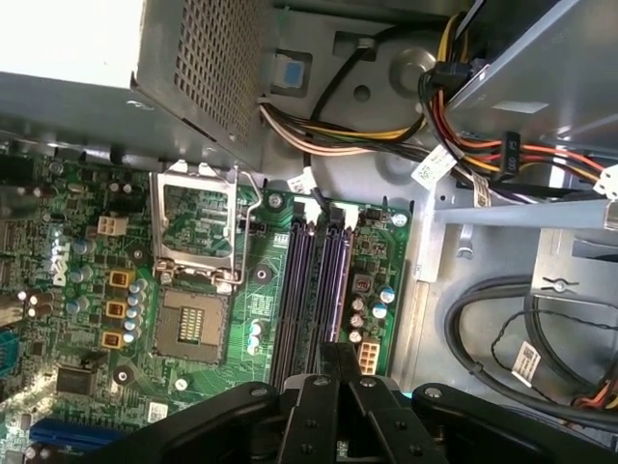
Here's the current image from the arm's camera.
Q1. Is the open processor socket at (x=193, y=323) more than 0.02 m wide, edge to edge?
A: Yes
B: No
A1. A

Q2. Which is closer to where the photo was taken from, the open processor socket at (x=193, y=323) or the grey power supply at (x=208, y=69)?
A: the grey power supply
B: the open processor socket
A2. A

